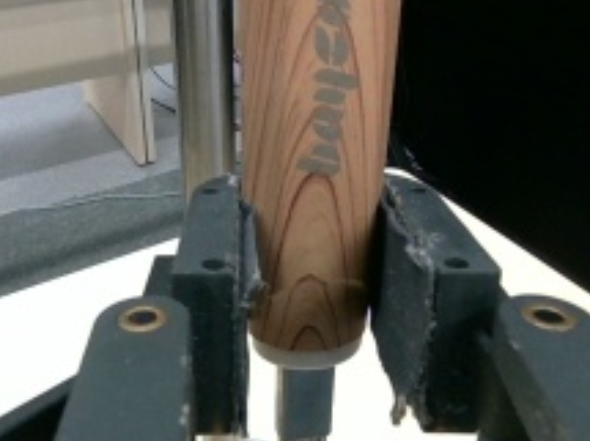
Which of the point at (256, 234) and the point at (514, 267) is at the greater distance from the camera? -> the point at (514, 267)
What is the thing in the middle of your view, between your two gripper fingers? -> It's a cylindrical object with a wood-grain pattern and lettering on its side.
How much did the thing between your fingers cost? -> I can't tell its price from this photo.
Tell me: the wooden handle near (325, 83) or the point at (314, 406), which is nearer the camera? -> the wooden handle near (325, 83)
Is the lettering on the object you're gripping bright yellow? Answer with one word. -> Grey.
